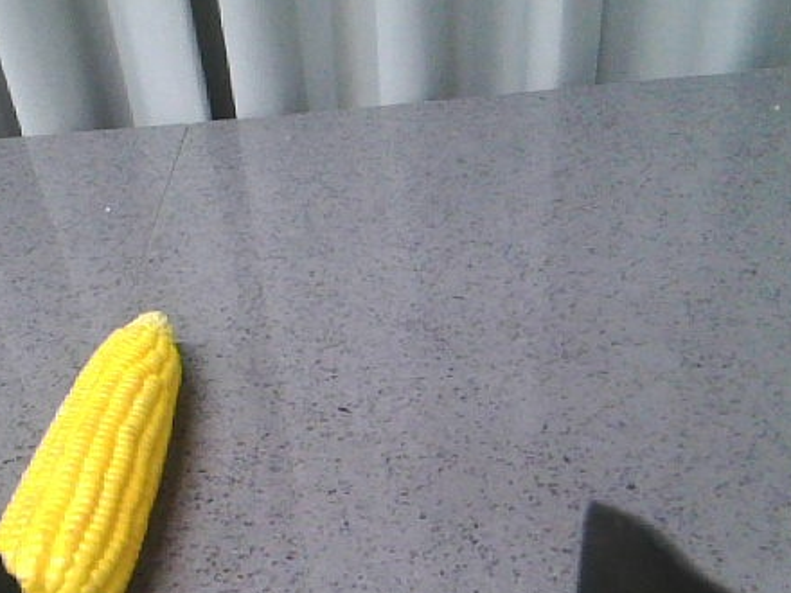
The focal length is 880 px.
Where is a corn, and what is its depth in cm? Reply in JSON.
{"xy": [69, 534], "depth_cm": 30.4}
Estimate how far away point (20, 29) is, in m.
0.683
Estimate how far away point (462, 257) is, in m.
0.500
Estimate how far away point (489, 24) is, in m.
0.662
